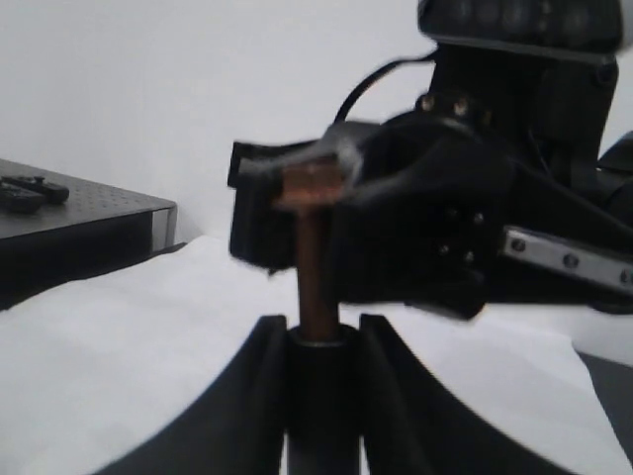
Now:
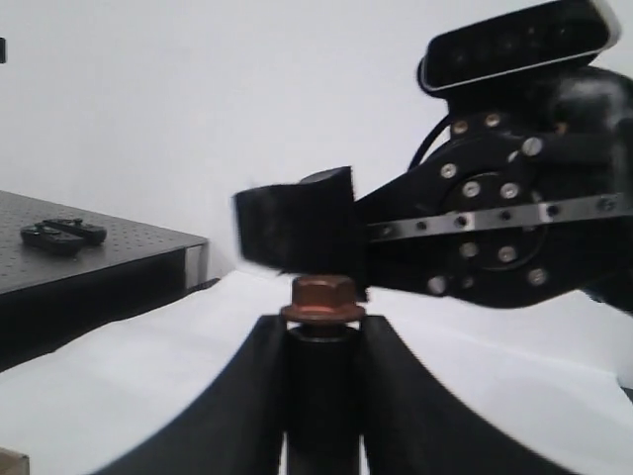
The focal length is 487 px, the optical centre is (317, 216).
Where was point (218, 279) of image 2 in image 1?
[185, 243]
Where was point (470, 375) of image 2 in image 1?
[432, 339]
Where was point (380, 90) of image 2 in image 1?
[355, 54]
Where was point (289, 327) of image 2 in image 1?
on the gripper
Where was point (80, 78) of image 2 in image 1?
[43, 30]
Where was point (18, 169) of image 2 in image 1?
out of view
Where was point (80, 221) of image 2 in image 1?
[42, 178]
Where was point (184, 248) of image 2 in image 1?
[150, 211]
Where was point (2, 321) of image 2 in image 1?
out of view
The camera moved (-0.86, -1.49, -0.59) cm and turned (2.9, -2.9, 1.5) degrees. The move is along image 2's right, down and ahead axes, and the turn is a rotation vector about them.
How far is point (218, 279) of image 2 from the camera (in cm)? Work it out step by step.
Same point in image 1: (185, 243)
Lens distortion: small
Without the rotation = (185, 243) rotated by (-2.9, 2.9, -1.5) degrees = (212, 270)
Parallax in y = 270 - 279 = -9 px, too small to triangulate
Depth ≈ 83.9 cm
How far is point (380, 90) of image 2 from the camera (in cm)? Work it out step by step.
Same point in image 1: (355, 54)
Lens distortion: small
Without the rotation = (355, 54) rotated by (-2.9, 2.9, -1.5) degrees = (375, 79)
Parallax in y = 79 - 90 = -11 px
Pixels from centre = 79 - 216 = -137 px
Depth = (focal length · move down - pixels from centre · move ahead) / parallax = (487 · (-1.49) - (-137) · (-0.59)) / (-11) = (-725.63 - 80.83) / (-11) = -806.46 / (-11) = 73.3 cm
